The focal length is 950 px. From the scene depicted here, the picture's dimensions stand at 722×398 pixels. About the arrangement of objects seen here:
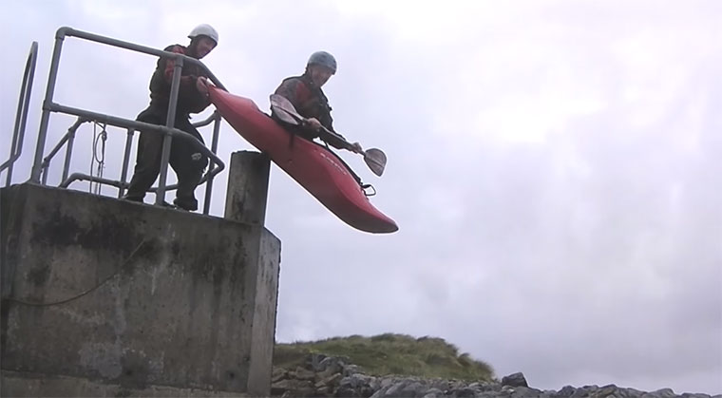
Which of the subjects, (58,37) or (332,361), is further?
(332,361)

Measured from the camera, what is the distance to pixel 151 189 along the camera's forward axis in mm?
8547

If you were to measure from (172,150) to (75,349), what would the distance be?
2.22 metres

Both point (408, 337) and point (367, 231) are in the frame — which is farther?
point (408, 337)

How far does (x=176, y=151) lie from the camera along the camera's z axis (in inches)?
340

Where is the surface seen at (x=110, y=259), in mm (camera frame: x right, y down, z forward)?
(-1954, 475, 7391)

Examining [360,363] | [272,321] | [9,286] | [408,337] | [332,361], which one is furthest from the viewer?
[408,337]

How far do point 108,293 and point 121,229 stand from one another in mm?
520

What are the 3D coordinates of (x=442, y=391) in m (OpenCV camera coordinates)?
(1.33, 3.16, 15.52)

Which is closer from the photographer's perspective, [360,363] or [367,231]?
[367,231]

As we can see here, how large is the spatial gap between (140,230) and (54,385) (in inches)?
53.4

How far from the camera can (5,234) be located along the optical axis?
7.23m

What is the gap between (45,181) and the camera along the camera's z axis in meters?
8.76

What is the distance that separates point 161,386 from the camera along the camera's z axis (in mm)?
7344

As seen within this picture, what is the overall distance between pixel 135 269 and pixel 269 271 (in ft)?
4.27

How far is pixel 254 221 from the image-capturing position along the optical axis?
27.0ft

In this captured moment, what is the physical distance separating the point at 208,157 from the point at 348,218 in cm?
146

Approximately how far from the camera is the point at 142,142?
332 inches

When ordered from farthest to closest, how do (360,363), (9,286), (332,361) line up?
1. (360,363)
2. (332,361)
3. (9,286)

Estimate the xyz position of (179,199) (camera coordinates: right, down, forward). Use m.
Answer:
(-1.66, 0.01, 8.62)

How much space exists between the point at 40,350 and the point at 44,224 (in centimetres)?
95

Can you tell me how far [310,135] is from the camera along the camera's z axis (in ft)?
28.9

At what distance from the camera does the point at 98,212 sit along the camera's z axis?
293 inches
